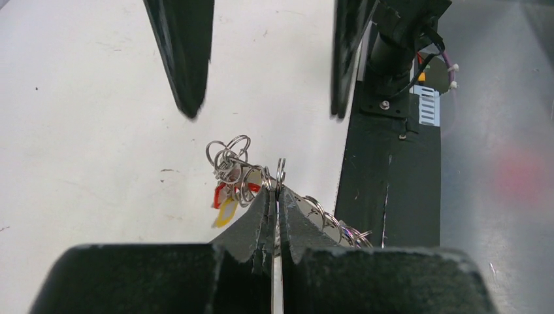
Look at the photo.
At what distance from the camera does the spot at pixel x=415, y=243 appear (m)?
about 0.339 metres
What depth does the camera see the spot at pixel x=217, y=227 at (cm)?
about 35.3 centimetres
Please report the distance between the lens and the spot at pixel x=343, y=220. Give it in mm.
about 353 millimetres
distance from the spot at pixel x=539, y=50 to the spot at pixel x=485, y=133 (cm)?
about 21.0 centimetres
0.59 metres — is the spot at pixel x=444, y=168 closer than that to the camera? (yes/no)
yes
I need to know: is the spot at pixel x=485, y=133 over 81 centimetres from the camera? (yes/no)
no
